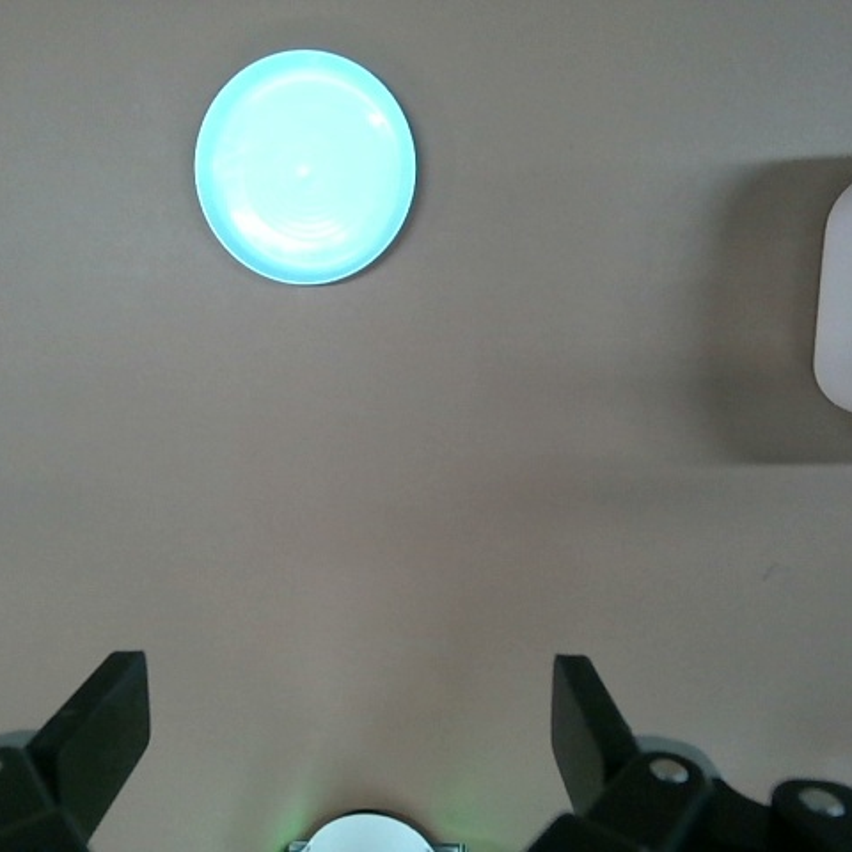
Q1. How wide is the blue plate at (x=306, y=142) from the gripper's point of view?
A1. Around 7.3 inches, I'd say.

